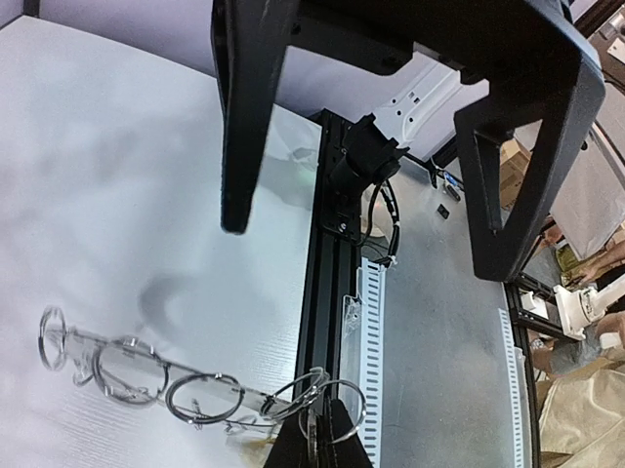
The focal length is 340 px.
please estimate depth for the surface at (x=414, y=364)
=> 451 millimetres
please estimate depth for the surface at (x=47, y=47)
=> 412 millimetres
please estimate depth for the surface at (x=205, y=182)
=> 440 millimetres
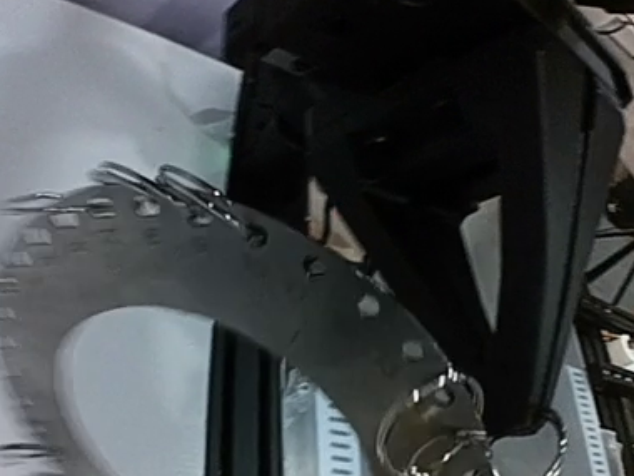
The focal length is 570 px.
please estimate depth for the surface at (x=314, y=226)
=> 537 millimetres
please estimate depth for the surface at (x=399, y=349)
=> 114 millimetres
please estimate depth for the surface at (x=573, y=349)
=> 690 millimetres
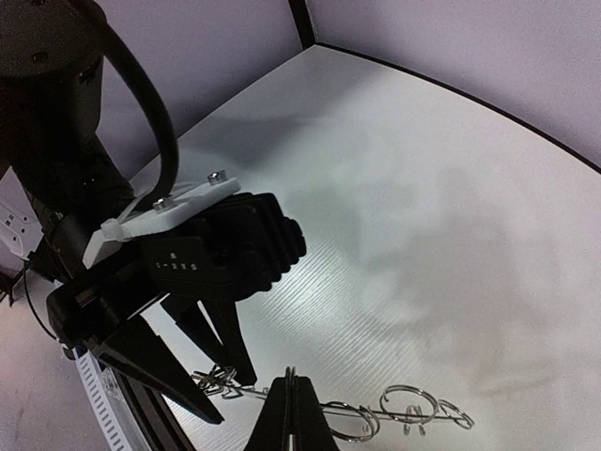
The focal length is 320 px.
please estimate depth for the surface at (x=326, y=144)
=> 529 millimetres
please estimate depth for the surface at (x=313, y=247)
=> 428 millimetres
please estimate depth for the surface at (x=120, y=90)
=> 555 millimetres
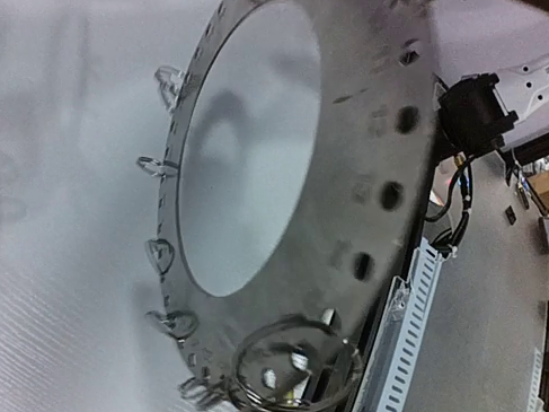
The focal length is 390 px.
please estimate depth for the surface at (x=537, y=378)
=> 530 millimetres
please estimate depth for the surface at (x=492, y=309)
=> 497 millimetres
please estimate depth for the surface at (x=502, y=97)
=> 363 millimetres
